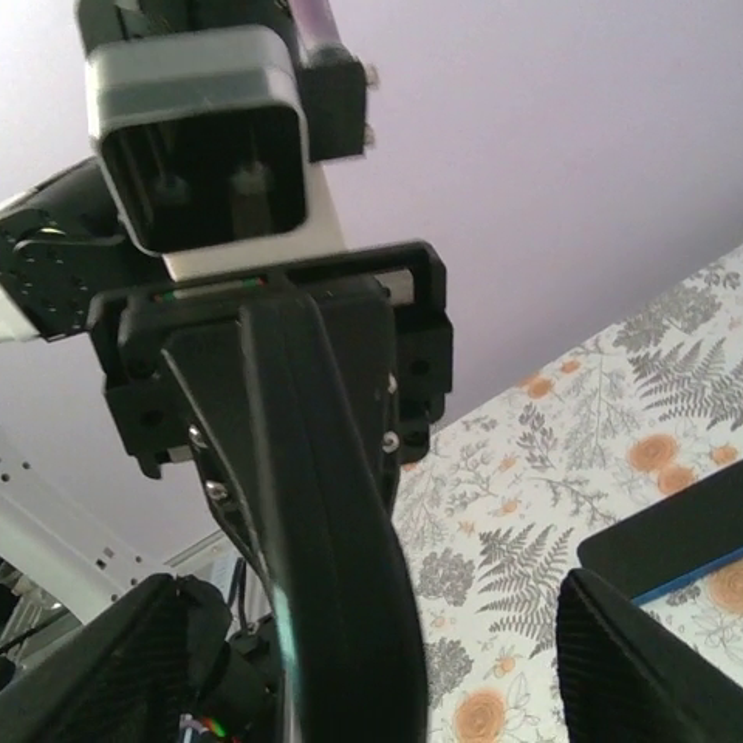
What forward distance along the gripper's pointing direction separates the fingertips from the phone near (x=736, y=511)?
roughly 12.0 in
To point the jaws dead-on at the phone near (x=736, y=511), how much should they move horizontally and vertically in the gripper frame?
9.7 in right; 8.1 in down
